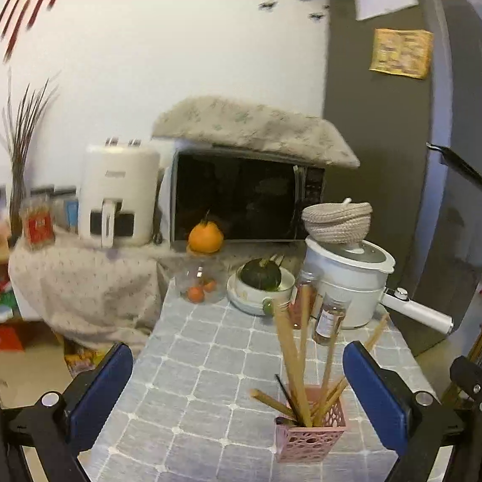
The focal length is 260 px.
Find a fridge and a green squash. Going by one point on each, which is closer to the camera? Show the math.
Fridge: pixel (427, 141), depth ≈ 53.3 cm
Green squash: pixel (261, 274), depth ≈ 63.6 cm
Compare the depths: 53.3 < 63.6
Answer: fridge
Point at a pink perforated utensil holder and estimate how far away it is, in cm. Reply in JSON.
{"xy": [298, 445], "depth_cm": 27.5}
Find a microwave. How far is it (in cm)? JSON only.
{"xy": [256, 196], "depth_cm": 70.8}
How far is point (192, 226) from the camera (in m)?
0.687
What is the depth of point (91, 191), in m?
0.613
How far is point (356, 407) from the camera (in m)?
0.393
